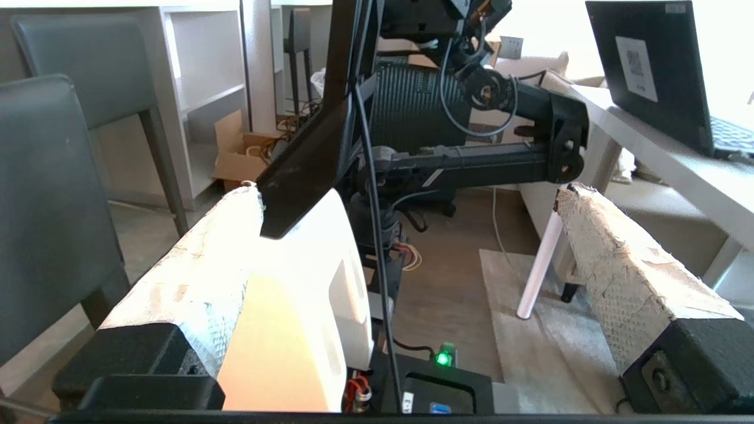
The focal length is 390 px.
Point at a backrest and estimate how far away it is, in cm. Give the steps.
Location: (59, 242)
Opposite edges: (62, 75), (62, 315)
Size in the image = 315 − 75 = 240 px
Actual size ≈ 27.4 cm
Depth = focal length × actual size / size in the image = 390 × 27.4 / 240 = 44.5 cm
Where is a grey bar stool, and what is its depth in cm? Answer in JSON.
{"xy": [297, 43], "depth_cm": 226.6}
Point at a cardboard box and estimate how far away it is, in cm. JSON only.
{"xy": [239, 164], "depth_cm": 171.3}
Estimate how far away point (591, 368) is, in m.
1.082
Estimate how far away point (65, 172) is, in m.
0.425
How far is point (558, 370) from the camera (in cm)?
106.6
